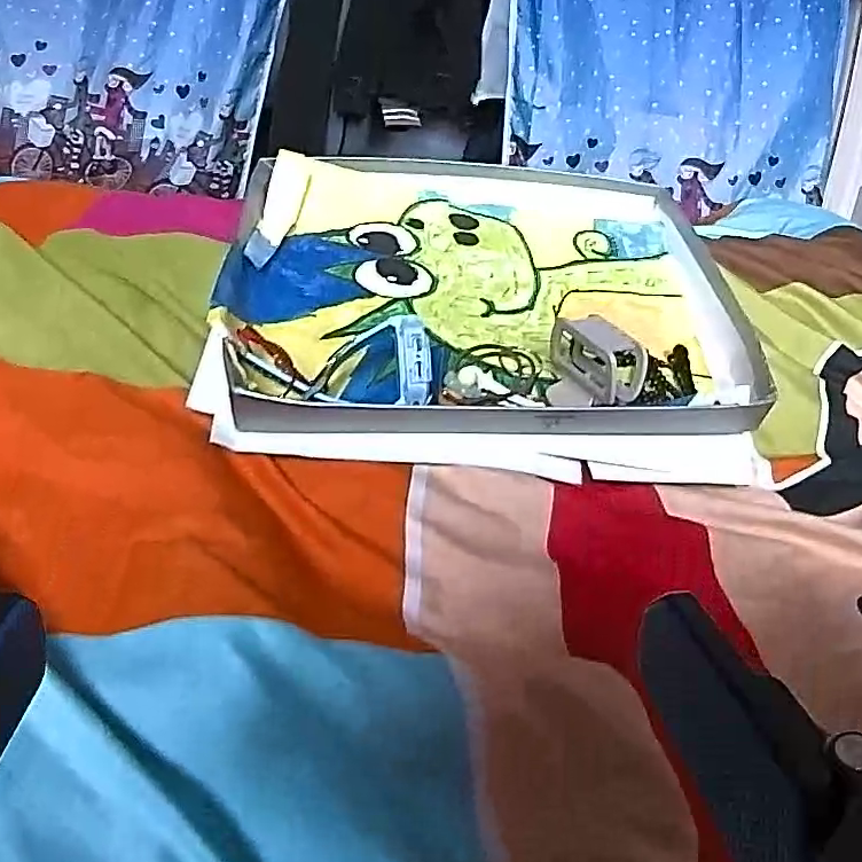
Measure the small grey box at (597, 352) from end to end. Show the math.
Real size: about 5.2 cm
Edges: (597, 316), (597, 406)
Size in pixels = 406 - 316 = 90 px
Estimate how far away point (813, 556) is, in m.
0.359
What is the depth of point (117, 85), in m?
1.128
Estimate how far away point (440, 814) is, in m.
0.217
